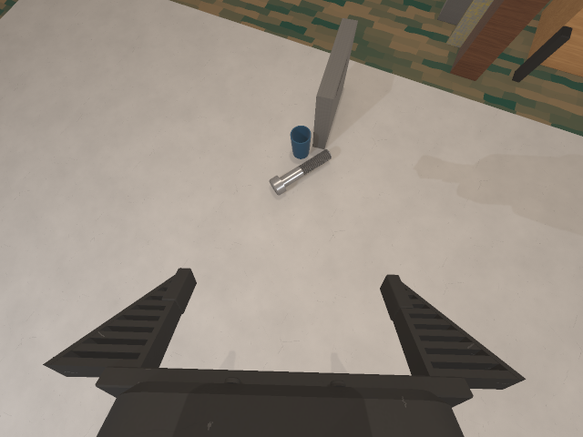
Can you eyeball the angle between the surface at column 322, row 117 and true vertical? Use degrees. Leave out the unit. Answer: 0
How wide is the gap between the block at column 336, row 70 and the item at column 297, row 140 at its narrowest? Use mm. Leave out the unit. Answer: 7
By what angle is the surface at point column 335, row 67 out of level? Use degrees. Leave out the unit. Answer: 0
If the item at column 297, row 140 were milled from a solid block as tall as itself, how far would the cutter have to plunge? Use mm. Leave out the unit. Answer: 47
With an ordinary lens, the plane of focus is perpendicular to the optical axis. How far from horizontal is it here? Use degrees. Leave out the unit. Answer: 14
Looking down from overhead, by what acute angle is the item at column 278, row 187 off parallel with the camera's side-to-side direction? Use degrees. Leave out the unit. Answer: 33
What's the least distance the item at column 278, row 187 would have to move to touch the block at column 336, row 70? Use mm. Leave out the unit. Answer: 10
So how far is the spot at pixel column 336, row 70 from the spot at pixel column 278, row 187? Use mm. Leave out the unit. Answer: 178
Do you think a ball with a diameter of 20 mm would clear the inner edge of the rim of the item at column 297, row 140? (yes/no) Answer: yes
